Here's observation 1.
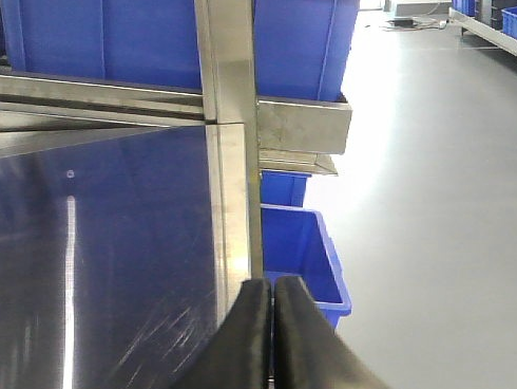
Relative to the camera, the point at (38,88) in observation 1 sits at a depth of 66.0 cm.
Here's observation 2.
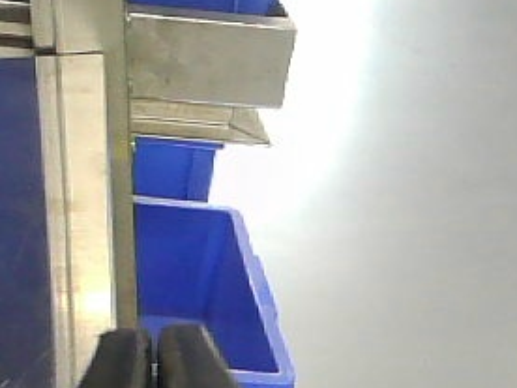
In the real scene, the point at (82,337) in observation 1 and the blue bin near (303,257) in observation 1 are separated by 98.5 cm, point to point.
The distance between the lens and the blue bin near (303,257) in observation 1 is 128.1 cm.
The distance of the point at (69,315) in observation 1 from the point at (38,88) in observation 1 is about 41.2 cm.
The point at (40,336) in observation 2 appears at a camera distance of 35.9 cm.
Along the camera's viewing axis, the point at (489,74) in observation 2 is 263.6 cm out.
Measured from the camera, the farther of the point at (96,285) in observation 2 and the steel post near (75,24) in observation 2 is the steel post near (75,24) in observation 2.
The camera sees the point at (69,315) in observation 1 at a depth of 34.0 cm.
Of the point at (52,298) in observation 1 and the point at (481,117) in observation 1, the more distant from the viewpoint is the point at (481,117) in observation 1.
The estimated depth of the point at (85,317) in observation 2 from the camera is 37.1 cm.
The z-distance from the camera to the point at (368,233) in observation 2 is 188.7 cm.
